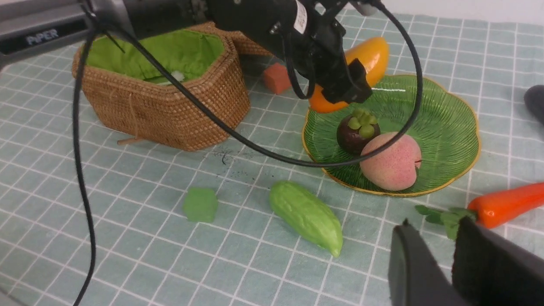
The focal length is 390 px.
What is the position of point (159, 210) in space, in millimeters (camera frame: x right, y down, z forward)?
(-164, 84, 579)

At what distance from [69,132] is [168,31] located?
1.507ft

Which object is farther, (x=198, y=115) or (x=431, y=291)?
(x=198, y=115)

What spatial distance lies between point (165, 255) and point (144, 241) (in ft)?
0.136

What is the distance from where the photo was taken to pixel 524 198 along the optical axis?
0.477 meters

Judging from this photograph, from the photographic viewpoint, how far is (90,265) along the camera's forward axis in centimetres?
53.5

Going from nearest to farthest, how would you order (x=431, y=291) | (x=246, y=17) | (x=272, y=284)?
(x=431, y=291)
(x=246, y=17)
(x=272, y=284)

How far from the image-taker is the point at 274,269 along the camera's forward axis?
1.620ft

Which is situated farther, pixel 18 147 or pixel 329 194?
pixel 18 147

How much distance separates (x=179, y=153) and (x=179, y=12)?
33.6cm

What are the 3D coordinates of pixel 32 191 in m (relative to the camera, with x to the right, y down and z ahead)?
(-0.382, 0.062, 0.641)

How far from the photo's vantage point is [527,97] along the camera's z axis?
0.608 metres

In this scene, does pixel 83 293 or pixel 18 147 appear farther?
pixel 18 147

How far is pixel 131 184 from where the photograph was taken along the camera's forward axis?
0.621 meters

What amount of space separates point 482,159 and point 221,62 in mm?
403

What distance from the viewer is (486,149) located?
57.1 cm

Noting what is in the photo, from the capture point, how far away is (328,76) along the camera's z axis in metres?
0.444

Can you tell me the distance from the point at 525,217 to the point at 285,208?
0.302 m

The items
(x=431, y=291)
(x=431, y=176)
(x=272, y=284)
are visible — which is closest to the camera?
(x=431, y=291)

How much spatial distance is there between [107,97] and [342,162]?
40.1 cm

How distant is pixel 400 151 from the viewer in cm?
49.1

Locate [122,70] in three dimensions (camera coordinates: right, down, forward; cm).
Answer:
(-27.4, -15.1, 73.5)

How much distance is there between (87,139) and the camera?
703 mm
